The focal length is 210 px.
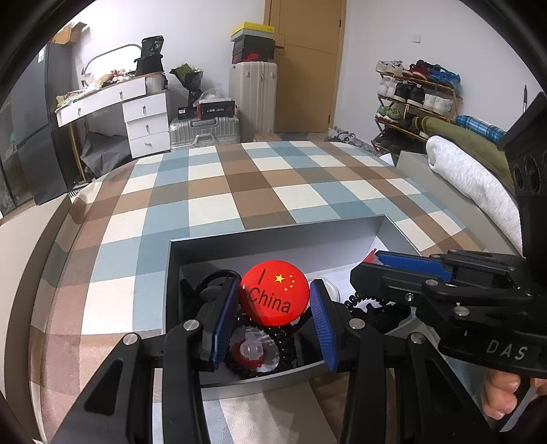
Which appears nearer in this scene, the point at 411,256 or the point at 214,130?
the point at 411,256

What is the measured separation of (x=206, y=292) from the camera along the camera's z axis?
123mm

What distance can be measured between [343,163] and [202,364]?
1.512ft

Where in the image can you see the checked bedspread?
(239, 191)

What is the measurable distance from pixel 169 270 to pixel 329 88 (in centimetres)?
249.7

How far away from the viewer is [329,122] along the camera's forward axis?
2162 millimetres

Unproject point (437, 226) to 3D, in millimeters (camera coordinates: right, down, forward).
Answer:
(280, -13, 281)

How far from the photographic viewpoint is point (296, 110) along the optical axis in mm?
1960

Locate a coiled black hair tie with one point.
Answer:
(362,303)

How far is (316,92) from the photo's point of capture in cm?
187.4

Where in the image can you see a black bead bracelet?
(283,341)

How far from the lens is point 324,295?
0.100m

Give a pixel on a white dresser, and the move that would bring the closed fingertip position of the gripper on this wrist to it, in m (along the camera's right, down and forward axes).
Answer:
[143,115], offset (-0.926, -0.877, 0.990)

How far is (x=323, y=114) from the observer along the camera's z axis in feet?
6.810

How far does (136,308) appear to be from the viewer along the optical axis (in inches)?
5.97

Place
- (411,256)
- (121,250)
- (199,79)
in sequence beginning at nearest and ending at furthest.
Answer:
(411,256) < (121,250) < (199,79)

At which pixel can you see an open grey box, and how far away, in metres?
[273,235], 0.152 metres

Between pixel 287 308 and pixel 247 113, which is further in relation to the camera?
pixel 247 113

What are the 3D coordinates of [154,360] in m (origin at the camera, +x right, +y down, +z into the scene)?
(-0.046, 0.050, 0.061)

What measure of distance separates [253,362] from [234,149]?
44.7cm

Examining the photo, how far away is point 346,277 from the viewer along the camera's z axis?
19.4 centimetres

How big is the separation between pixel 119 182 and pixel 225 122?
106.5cm

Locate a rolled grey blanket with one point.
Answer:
(471,180)
